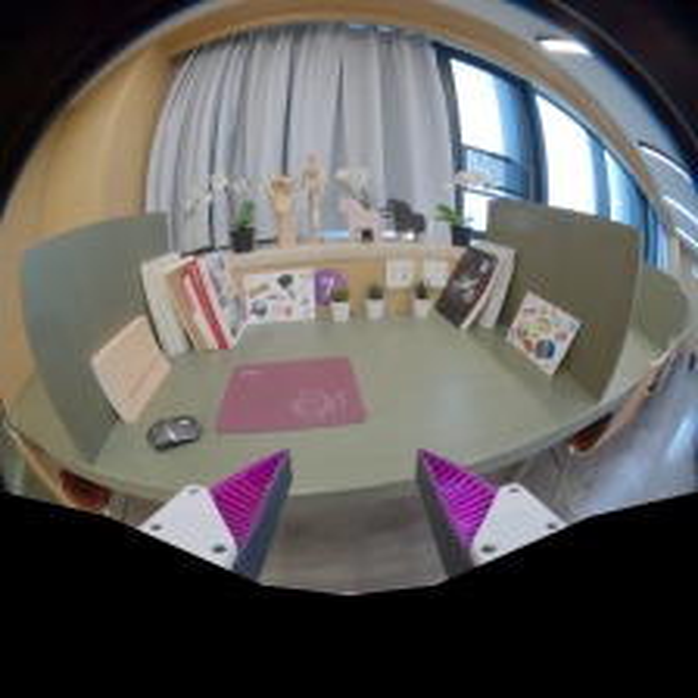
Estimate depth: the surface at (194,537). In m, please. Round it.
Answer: 0.06 metres
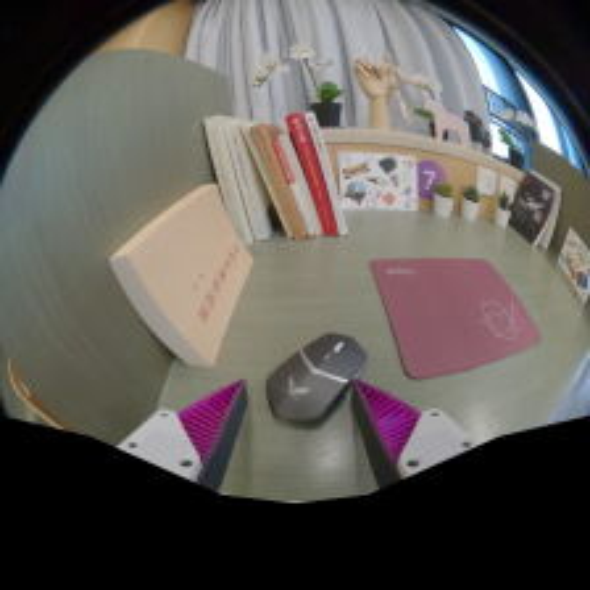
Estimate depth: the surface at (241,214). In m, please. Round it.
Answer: 0.41 metres
